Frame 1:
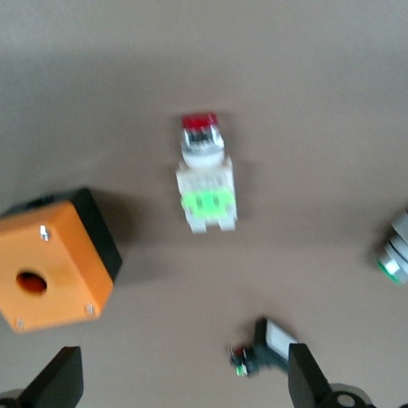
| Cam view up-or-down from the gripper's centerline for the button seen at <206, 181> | up |
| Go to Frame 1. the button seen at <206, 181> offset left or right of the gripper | right 0.9 centimeters |
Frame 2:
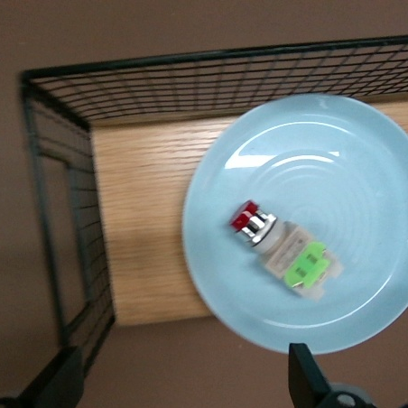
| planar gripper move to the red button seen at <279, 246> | right 6.9 centimeters and up 2.9 centimeters |
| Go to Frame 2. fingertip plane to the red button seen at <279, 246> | 13.3 centimeters |
